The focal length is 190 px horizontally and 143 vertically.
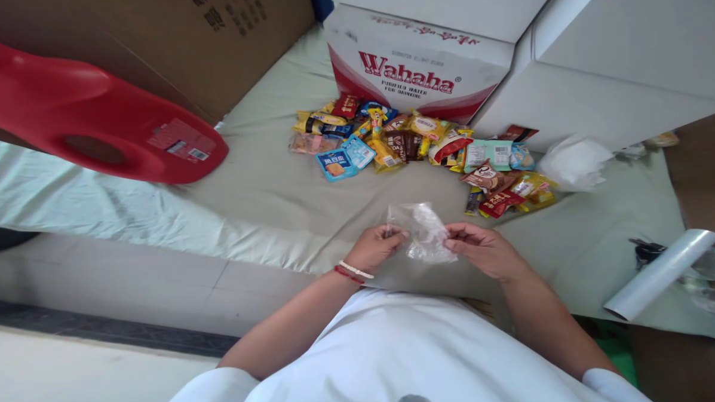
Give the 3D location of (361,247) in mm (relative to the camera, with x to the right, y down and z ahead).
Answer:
(8, 95, 295)

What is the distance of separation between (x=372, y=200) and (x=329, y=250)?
160 mm

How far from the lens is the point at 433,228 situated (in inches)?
11.11

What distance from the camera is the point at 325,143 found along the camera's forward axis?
0.463m

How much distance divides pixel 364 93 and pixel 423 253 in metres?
0.486

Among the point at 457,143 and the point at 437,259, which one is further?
the point at 457,143

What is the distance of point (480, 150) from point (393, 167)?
20.4 centimetres

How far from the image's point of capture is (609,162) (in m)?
0.319

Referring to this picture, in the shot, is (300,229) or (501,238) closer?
(501,238)

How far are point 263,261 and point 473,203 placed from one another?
453 mm

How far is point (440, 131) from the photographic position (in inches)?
14.55

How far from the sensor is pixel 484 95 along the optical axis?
13.67 inches

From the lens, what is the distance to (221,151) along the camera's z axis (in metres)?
0.465

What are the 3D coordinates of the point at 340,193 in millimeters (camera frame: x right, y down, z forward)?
(-33, -20, 424)

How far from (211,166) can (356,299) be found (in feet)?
1.542

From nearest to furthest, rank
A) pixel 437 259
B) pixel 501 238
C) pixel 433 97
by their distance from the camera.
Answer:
pixel 501 238 → pixel 437 259 → pixel 433 97

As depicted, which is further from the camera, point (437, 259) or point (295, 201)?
point (295, 201)

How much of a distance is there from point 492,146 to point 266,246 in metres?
0.554

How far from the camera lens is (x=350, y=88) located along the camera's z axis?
457 millimetres

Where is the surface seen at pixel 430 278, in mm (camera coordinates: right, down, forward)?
(141, 198, 341)

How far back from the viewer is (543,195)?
34.8cm

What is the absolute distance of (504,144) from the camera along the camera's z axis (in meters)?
0.381

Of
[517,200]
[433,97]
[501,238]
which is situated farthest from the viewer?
[433,97]
